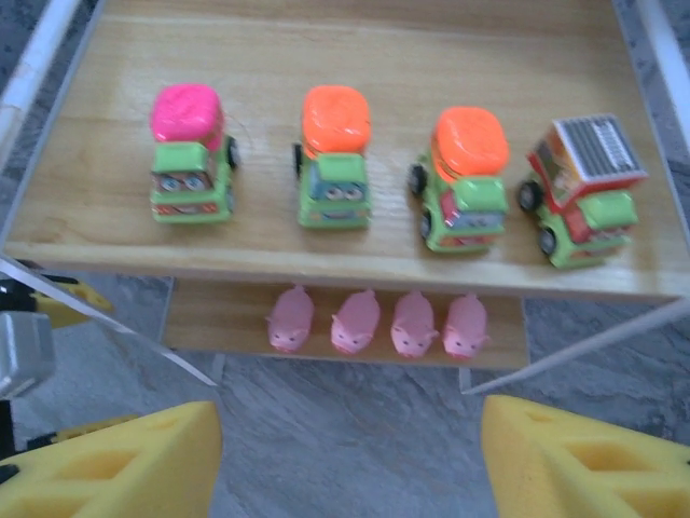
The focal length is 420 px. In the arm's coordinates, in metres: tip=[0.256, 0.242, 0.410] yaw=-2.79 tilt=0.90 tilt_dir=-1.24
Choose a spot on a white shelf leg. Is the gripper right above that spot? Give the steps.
White shelf leg: pixel (626, 328)
Spot straight below the gripper: (344, 456)
Offset right in the picture ≈ 0.140 m
Offset up in the picture ≈ 0.049 m
Picture right, in the arm's axes = (cos(yaw), sin(yaw)) = (cos(-2.79), sin(-2.79)) = (-0.939, -0.344)
Picture up, in the arm's axes = (-sin(yaw), cos(yaw)) = (0.344, -0.939)
Move = offset right × picture right + offset up × picture up = 0.140 × (-0.939, -0.344) + 0.049 × (0.344, -0.939) = (-0.115, -0.094) m
Goal = tip + move = (0.256, 0.242) + (-0.115, -0.094) = (0.141, 0.148) m
Distance to move = √((-0.115)² + (-0.094)²) = 0.149 m
Lined up (within 0.02 m)? 0.149 ≥ 0.02, so no
